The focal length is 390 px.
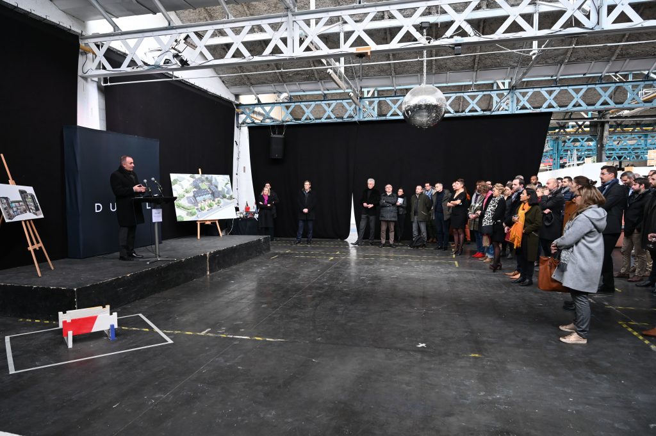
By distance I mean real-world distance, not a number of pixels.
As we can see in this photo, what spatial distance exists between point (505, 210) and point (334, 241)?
4.95 meters

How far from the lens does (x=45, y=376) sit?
254cm

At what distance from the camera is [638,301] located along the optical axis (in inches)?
169

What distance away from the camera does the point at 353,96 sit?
849 cm

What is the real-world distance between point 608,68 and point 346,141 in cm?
571

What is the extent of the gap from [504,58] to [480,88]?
2.16 m

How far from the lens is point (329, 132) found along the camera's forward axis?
33.4 ft

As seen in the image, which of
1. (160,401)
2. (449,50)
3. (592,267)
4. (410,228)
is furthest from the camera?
(410,228)

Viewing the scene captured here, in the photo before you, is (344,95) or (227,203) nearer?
(227,203)

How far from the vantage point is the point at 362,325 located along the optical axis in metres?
3.52

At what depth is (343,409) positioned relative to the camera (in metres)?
2.14

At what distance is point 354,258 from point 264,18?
4115 millimetres

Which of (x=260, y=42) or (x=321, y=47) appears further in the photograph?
(x=260, y=42)

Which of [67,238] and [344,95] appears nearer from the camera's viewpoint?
[67,238]

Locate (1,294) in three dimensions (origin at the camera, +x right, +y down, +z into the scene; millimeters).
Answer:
(-3139, 739, 3785)

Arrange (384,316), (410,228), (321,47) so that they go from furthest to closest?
(410,228) → (321,47) → (384,316)

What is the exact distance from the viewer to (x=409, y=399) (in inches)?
88.1

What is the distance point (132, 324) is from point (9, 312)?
133cm

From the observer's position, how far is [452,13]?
4.79m

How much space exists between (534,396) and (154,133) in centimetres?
707

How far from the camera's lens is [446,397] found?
89.3 inches

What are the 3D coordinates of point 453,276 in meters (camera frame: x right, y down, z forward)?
(1.77, 0.83, 5.52)

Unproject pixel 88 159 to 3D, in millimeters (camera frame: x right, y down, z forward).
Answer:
(-3277, -807, 5391)
